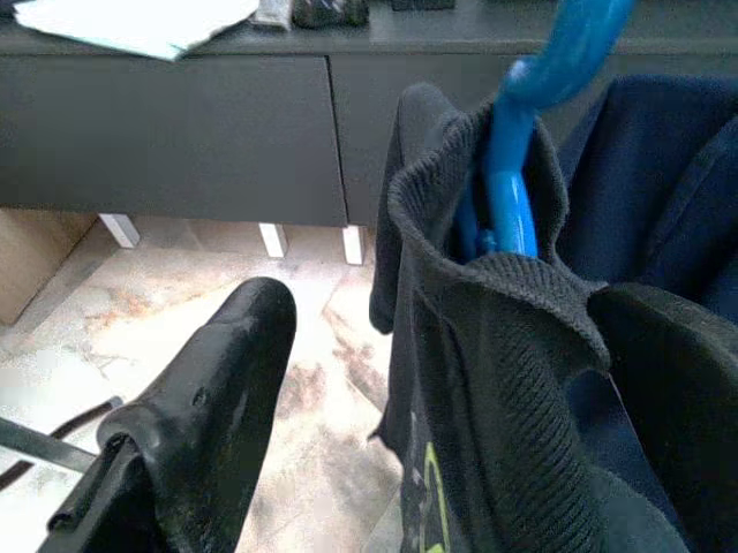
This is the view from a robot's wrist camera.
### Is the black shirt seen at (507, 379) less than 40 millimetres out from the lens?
No.

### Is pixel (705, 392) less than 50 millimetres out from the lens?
No.

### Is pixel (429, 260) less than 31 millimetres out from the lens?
No.

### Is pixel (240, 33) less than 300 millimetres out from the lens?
No.

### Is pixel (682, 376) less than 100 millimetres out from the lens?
Yes.

